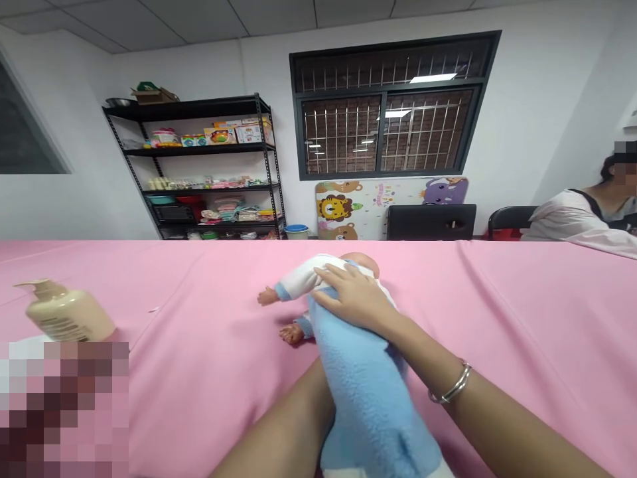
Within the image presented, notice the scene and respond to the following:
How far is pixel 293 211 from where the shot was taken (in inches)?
94.54

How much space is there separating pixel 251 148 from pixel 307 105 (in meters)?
0.756

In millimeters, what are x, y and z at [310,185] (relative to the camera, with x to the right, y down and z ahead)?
(-91, -749, 2229)

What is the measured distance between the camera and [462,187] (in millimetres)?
2410

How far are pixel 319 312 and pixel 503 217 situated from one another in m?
1.604

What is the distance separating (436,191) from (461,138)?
677 millimetres

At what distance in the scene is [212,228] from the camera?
2.590 m

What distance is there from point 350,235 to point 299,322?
2090mm

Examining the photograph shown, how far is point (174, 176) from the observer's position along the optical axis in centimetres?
233.4

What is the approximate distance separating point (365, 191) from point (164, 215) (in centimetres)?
237.1

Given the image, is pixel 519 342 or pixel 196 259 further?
pixel 196 259

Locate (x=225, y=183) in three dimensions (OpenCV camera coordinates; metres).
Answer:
(-0.951, -0.749, 2.118)

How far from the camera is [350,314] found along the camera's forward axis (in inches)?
10.14

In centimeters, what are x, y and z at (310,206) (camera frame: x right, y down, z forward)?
(-9.3, -46.7, 229.3)

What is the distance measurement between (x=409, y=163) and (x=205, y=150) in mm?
2244

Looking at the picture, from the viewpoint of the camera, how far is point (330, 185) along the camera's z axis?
221.3cm

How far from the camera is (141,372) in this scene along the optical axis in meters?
0.324

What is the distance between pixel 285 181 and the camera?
2241 millimetres

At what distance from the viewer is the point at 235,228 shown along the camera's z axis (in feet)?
7.965
